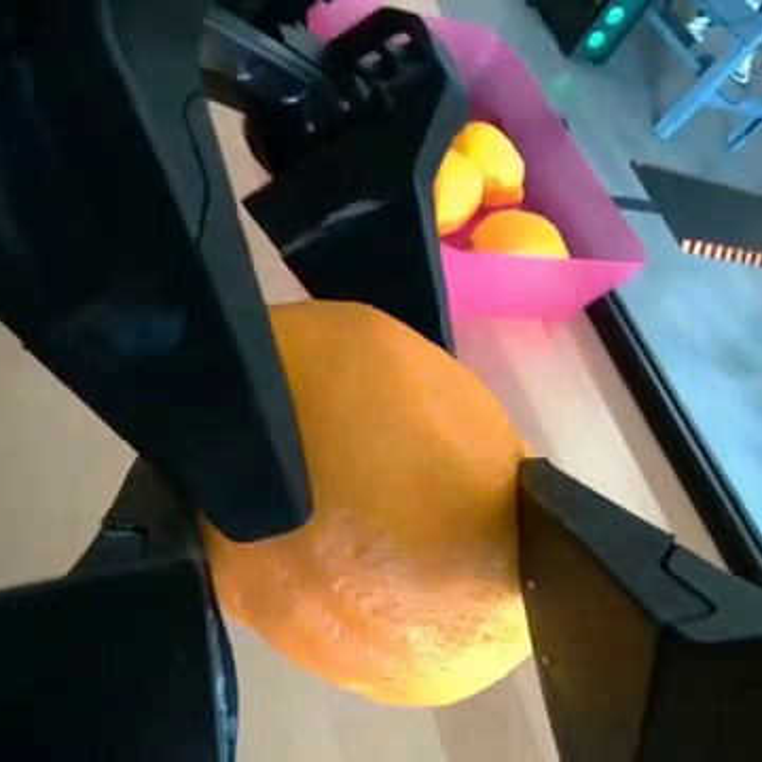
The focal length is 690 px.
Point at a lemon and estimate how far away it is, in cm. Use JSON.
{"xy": [371, 561], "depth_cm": 9.2}
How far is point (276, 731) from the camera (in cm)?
27.1
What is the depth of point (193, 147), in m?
0.07
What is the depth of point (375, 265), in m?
0.16
